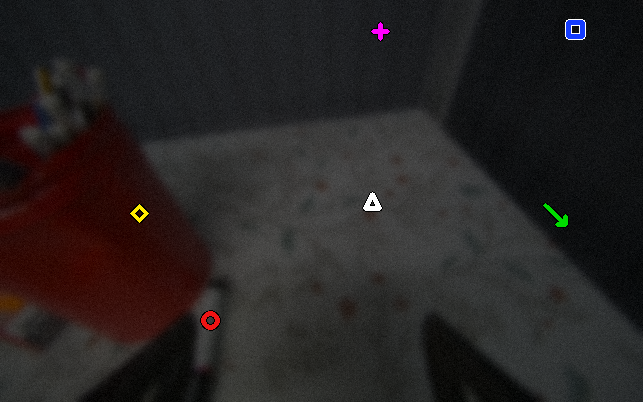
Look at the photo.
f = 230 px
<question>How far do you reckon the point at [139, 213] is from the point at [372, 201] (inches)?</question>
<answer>About 9.0 in</answer>
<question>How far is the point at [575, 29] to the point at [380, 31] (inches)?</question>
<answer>About 9.2 in</answer>
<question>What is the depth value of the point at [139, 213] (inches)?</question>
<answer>About 5.9 in</answer>
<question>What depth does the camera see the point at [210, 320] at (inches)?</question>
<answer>About 7.2 in</answer>
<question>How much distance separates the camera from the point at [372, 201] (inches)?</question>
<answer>About 10.9 in</answer>
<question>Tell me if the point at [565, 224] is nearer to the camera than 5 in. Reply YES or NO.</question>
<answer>NO</answer>
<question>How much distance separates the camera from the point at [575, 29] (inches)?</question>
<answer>About 8.9 in</answer>
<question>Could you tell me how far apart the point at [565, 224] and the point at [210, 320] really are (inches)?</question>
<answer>About 14.8 in</answer>
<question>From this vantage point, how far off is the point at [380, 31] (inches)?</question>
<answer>About 14.8 in</answer>
